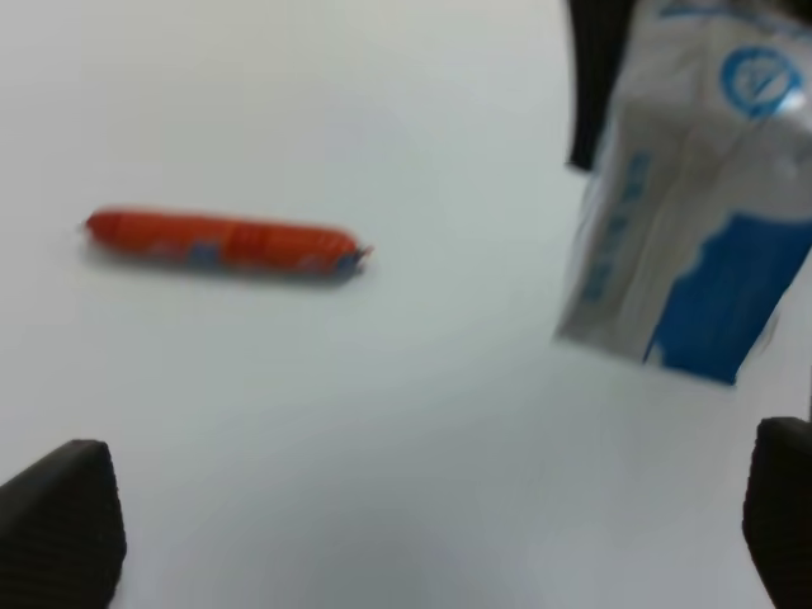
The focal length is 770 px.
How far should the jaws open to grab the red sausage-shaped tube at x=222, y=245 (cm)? Something like 2.9 cm.
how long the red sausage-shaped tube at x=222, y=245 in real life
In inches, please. It comes to about 6.5 in.
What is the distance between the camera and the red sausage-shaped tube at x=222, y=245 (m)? It's 0.442 m away.
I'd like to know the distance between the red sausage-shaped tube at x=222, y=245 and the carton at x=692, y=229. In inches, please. That's roughly 13.0 in.
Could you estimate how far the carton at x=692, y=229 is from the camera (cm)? Maybe 15.4 cm.
